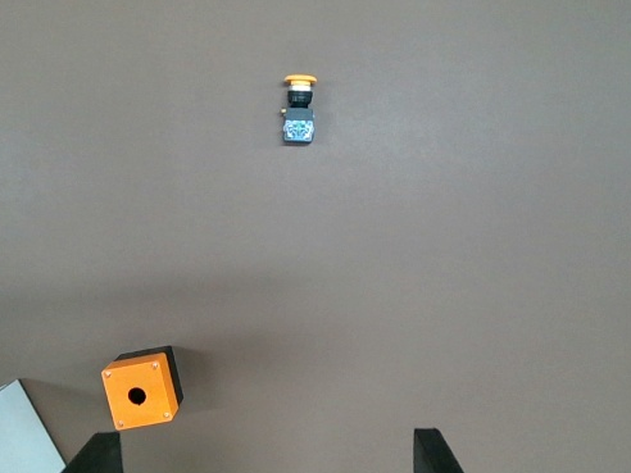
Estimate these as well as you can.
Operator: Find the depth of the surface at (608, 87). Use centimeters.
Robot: 61.5
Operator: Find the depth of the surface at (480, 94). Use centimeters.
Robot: 61.2
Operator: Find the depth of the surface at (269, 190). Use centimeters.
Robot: 61.8
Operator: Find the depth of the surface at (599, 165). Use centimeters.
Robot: 62.4
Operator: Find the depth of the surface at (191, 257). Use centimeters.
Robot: 62.4
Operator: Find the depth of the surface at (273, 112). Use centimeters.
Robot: 60.9
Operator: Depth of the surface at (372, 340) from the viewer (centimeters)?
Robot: 63.9
